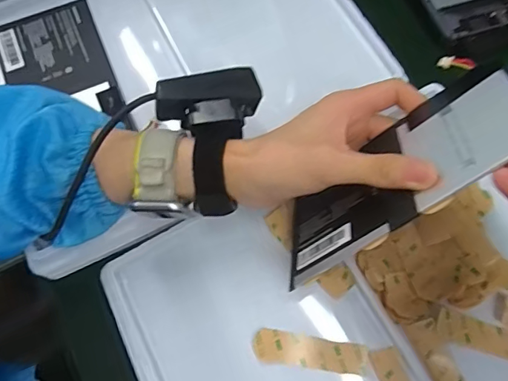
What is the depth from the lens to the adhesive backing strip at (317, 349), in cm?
32.3
